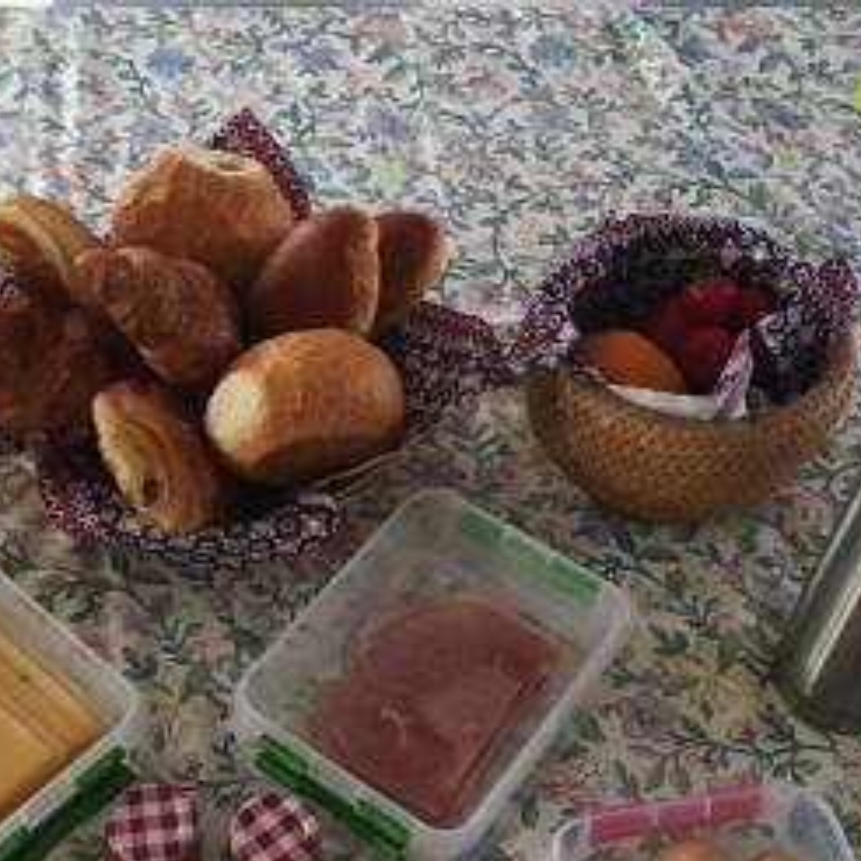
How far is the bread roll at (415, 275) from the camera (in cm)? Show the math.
Edges: (390, 210), (393, 326)
Actual span: about 6.7 cm
Span in the image = sqrt((393 - 390)^2 + (326 - 210)^2) = 116 px
Focal length: about 1430 px
Distance from the camera = focal length * actual span / span in the image = 1430 * 6.7 / 116 = 82.6 cm
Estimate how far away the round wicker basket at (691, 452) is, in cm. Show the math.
Edges: (528, 423), (855, 381)
Actual span: about 18.1 cm
Span in the image = sqrt((855 - 528)^2 + (423 - 381)^2) = 330 px
Distance from the camera = focal length * actual span / span in the image = 1430 * 18.1 / 330 = 78.4 cm
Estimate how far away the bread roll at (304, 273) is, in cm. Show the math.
Edges: (248, 291), (379, 290)
Actual span: about 7.2 cm
Span in the image = sqrt((379 - 248)^2 + (291 - 290)^2) = 131 px
Distance from the camera = focal length * actual span / span in the image = 1430 * 7.2 / 131 = 78.6 cm
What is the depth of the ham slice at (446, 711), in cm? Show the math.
Edges: (495, 604), (373, 789)
Actual span: about 11.8 cm
Span in the image = sqrt((495 - 373)^2 + (789 - 604)^2) = 222 px
Distance from the camera = focal length * actual span / span in the image = 1430 * 11.8 / 222 = 76.0 cm
